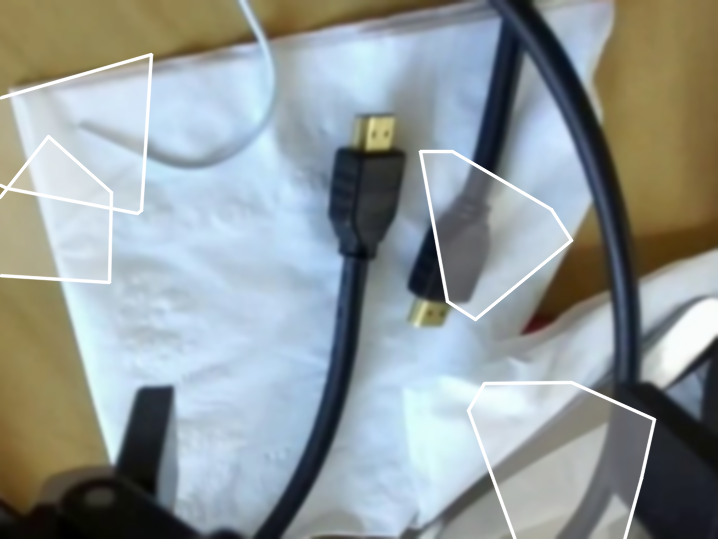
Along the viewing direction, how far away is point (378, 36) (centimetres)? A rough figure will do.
I'd say 22 centimetres.
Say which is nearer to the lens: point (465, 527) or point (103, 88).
Closer: point (103, 88)
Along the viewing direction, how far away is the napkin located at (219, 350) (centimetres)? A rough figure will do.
Roughly 24 centimetres from the viewpoint.
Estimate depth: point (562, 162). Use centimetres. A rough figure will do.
Depth: 25 centimetres.
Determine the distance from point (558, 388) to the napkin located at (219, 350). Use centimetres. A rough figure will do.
Estimated: 10 centimetres.
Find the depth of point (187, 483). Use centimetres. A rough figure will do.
It's roughly 25 centimetres from the lens.
